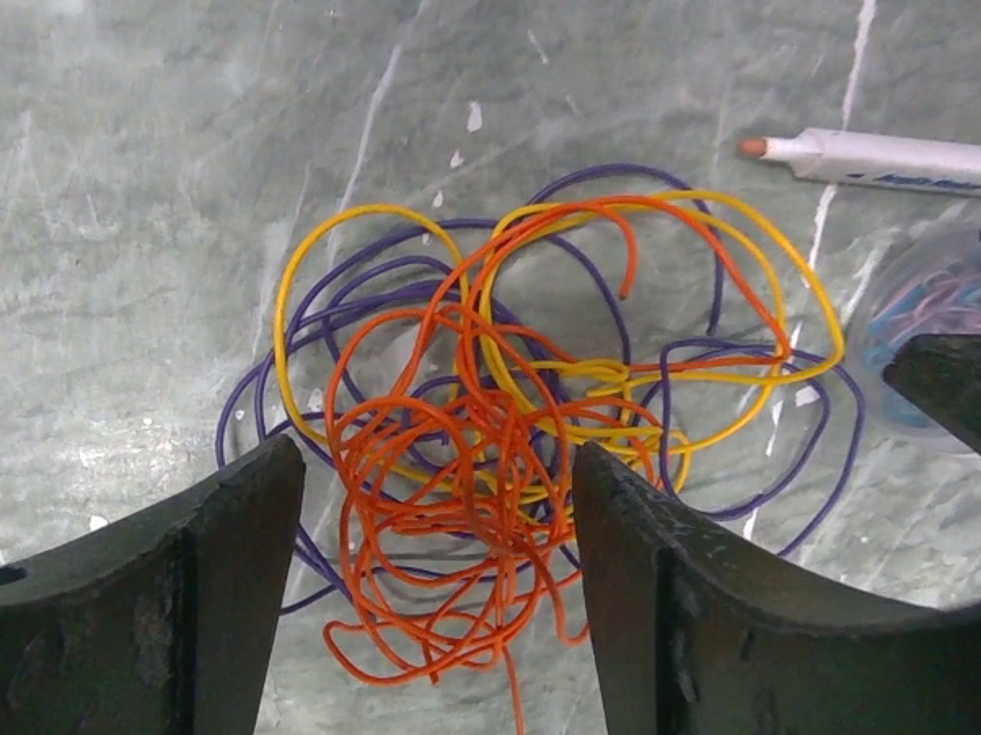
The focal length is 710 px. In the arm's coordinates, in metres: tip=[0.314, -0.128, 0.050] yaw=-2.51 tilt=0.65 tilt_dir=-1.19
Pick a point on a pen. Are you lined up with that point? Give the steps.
Pen: at (833, 157)
Where the gripper would land if lowered straight down: (418, 407)
Error right in the image ≈ 0.108 m
Error up in the image ≈ 0.062 m
Image right, in the arm's axes = (cos(yaw), sin(yaw)) = (cos(-2.51), sin(-2.51)) = (-0.807, -0.590)
Image up, in the arm's axes = (-sin(yaw), cos(yaw)) = (0.590, -0.807)
Move = error right · image right + error up · image up = 0.108 · (-0.807, -0.590) + 0.062 · (0.590, -0.807) = (-0.051, -0.114) m
Target = tip + move = (0.314, -0.128) + (-0.051, -0.114) = (0.263, -0.242) m
Length of the move = √((-0.051)² + (-0.114)²) = 0.125 m
Lined up (within 0.02 m)? 0.125 ≥ 0.02, so no
